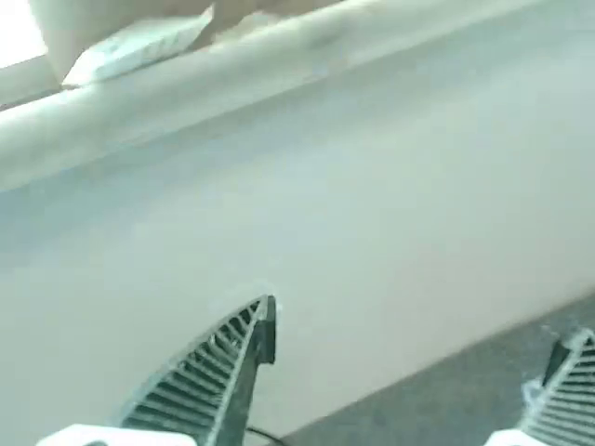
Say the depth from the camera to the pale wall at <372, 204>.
27.5 centimetres.
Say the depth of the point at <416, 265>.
30.9 centimetres.
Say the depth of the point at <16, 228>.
21.3 centimetres.
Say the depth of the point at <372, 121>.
24.9 centimetres.
